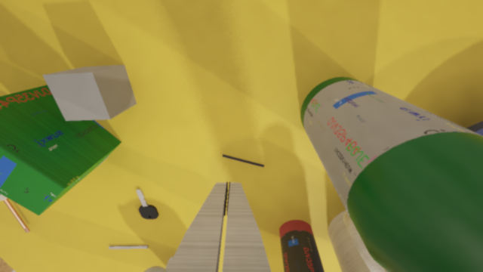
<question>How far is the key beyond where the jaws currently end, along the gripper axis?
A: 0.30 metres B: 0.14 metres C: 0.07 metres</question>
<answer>C</answer>
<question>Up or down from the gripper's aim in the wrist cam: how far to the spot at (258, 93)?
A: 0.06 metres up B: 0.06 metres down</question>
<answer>A</answer>
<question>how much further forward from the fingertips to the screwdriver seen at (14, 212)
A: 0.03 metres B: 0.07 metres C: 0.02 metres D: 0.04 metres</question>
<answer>B</answer>
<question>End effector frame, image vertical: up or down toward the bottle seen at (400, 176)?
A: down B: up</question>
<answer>B</answer>
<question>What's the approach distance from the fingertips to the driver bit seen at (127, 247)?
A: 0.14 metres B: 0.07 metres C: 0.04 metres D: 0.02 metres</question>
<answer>B</answer>
